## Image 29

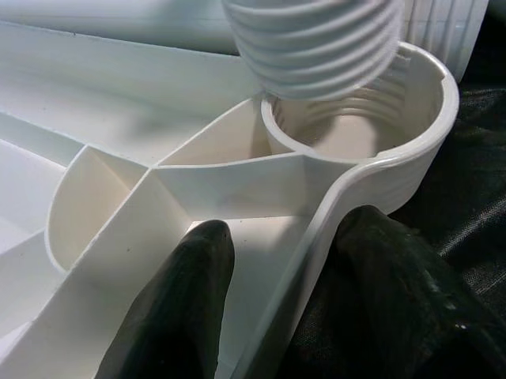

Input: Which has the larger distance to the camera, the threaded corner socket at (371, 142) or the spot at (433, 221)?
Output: the threaded corner socket at (371, 142)
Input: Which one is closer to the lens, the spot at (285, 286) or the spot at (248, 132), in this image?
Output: the spot at (285, 286)
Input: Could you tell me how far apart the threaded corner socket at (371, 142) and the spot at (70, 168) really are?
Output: 0.127 meters
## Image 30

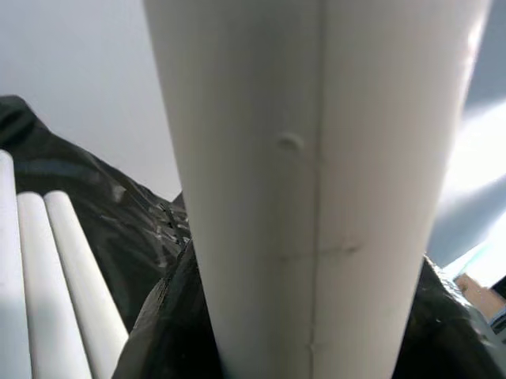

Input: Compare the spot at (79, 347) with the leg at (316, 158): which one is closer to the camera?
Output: the leg at (316, 158)
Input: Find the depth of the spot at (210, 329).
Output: 0.060 meters
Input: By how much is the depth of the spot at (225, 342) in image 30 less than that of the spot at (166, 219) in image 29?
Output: 0.073 meters
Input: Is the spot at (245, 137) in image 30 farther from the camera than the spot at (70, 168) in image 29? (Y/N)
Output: N
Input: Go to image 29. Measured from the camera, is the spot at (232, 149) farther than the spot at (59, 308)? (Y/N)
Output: Y
